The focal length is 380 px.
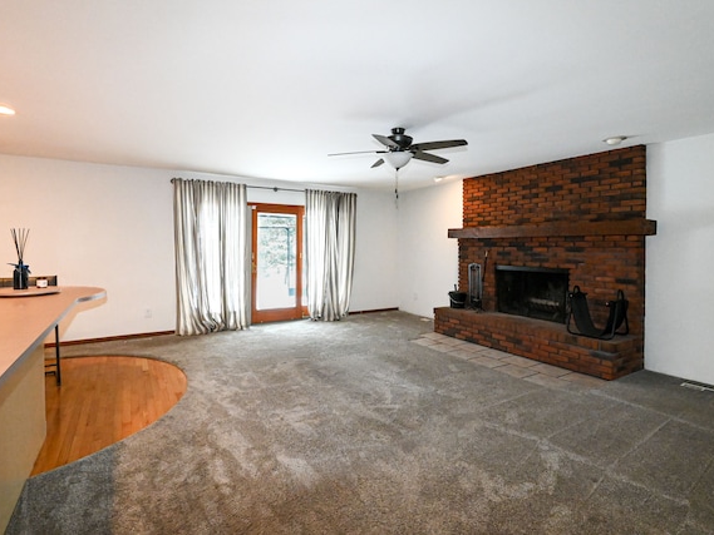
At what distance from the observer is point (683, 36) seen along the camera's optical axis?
2060 mm

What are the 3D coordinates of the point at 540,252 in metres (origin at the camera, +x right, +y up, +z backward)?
(2.38, 0.20, -5.06)

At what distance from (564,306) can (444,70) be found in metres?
3.64

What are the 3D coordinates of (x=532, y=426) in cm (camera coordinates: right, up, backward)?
(127, -116, -281)

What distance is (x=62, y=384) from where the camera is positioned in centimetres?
363

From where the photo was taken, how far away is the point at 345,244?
6845 mm

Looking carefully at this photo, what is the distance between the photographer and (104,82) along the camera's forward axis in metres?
2.54

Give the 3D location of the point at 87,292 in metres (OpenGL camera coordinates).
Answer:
(-2.20, -0.20, -3.06)

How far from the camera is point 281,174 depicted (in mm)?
5657

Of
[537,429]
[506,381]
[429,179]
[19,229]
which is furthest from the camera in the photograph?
[429,179]

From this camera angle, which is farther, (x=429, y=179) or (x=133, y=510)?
(x=429, y=179)

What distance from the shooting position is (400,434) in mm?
2679

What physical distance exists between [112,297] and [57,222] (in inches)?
45.1

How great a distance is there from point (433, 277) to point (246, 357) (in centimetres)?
370

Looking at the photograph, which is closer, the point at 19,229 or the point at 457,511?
the point at 457,511

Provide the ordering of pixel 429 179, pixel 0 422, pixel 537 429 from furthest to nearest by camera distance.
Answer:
pixel 429 179
pixel 537 429
pixel 0 422

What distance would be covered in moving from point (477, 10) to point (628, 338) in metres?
3.69

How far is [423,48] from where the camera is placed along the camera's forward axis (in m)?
2.15

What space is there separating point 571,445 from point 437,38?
2.63 m

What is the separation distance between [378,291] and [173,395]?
4.64 metres

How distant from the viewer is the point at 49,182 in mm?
4696

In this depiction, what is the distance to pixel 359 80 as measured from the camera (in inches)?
100

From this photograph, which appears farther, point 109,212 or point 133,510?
point 109,212
